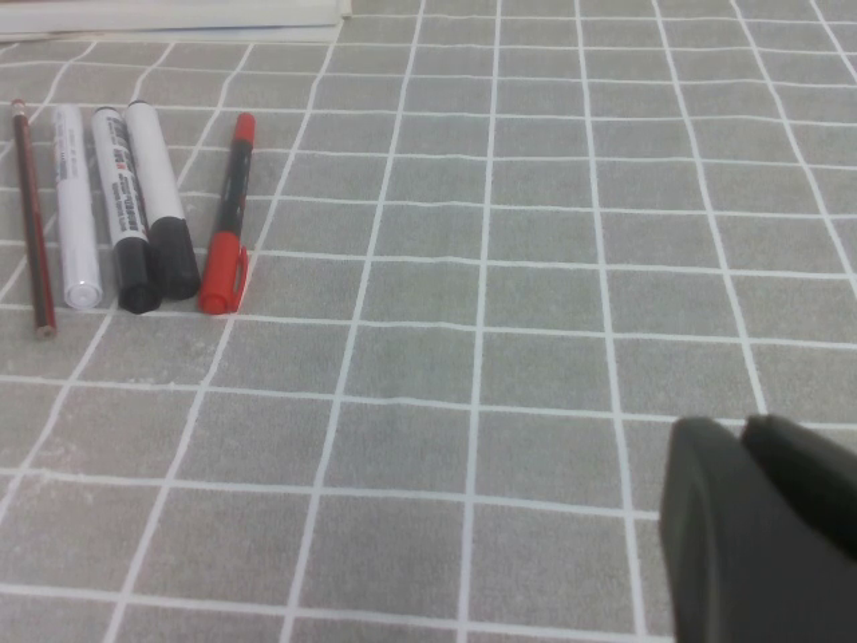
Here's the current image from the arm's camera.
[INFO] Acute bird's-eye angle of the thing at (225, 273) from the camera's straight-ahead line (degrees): 2
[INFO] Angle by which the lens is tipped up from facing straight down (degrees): 46
